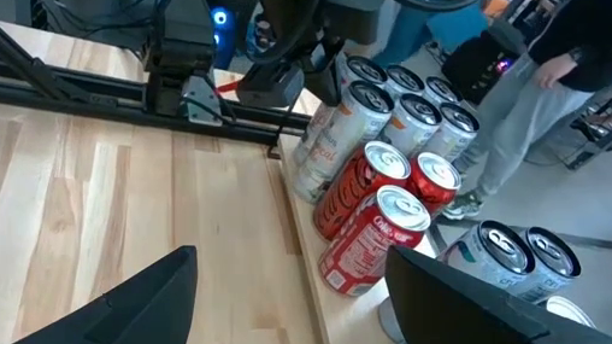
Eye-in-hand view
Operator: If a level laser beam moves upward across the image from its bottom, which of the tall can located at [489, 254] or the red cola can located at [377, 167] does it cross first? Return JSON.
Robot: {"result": "the tall can"}
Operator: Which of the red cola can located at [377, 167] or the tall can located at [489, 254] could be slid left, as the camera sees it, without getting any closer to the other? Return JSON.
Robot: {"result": "the red cola can"}
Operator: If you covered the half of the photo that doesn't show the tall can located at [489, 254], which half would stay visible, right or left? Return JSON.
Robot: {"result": "right"}
